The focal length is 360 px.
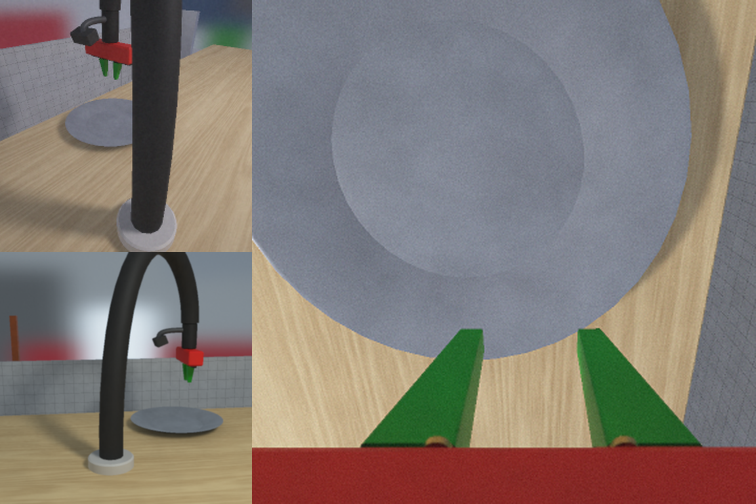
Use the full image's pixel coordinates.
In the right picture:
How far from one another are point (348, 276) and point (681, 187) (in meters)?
0.199

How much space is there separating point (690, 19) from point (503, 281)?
6.81 inches

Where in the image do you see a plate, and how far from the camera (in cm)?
(452, 158), 20.5 cm

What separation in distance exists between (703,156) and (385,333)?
0.717 feet

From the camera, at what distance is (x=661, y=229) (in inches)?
7.72

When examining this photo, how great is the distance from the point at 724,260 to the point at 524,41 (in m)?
0.859

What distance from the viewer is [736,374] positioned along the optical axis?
0.801 metres

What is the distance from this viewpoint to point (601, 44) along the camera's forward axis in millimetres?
172

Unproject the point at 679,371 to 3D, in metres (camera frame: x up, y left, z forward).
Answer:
(-0.088, -0.128, 0.257)

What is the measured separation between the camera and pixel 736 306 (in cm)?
79.6

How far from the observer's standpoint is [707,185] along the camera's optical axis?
20.5 centimetres

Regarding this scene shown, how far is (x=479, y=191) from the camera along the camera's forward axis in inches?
8.31

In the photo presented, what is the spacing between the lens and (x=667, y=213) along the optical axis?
0.193 metres

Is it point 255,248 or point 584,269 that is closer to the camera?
point 584,269

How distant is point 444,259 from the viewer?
0.229m

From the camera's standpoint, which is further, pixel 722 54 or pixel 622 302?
pixel 622 302

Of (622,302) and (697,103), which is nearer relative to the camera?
(697,103)

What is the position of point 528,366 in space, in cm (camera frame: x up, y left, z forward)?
(-8.3, -1.8, 26.2)
